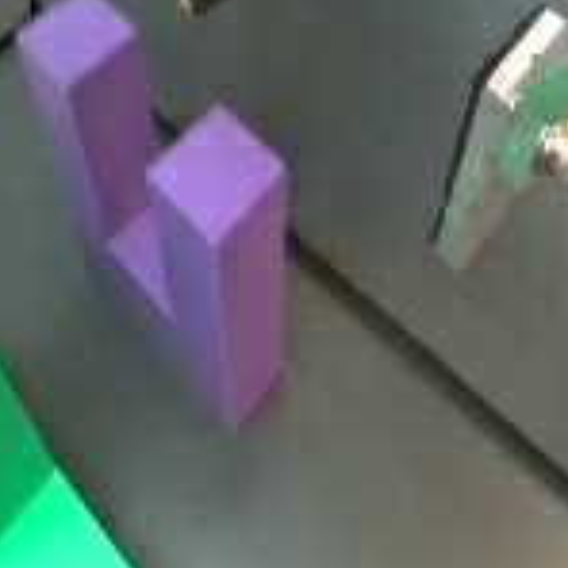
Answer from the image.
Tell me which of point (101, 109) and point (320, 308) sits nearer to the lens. point (101, 109)
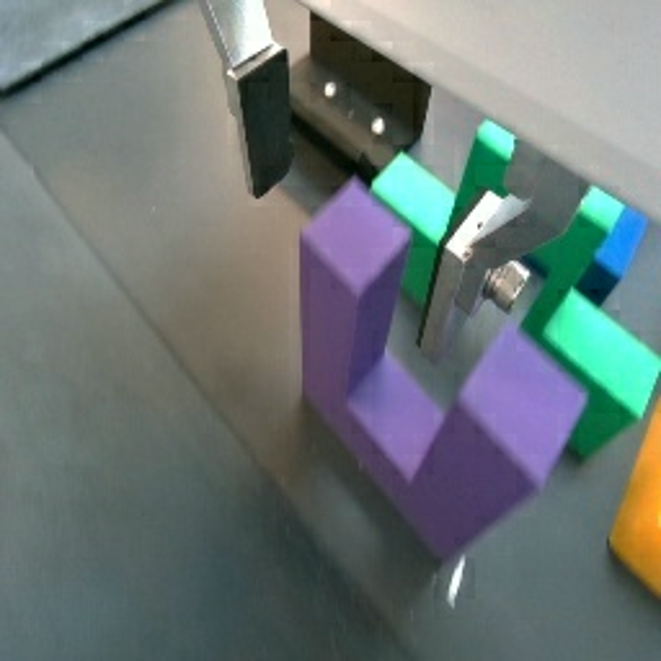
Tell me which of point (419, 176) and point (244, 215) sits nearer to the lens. point (419, 176)
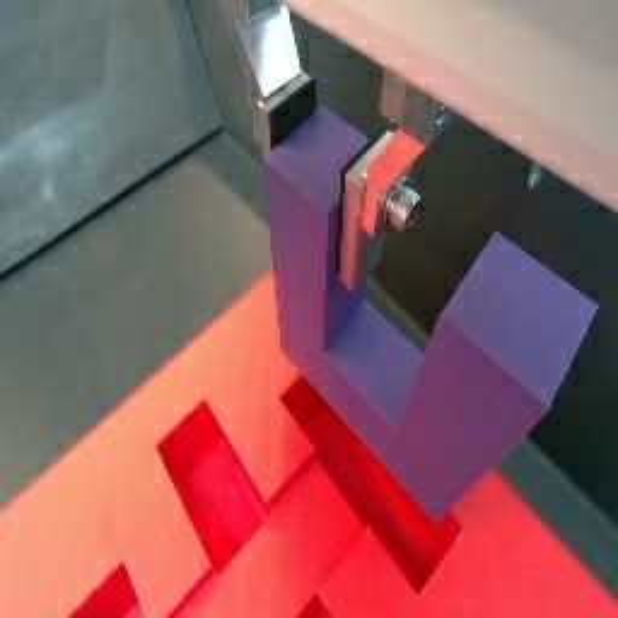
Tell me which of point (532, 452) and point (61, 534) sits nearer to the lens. point (61, 534)
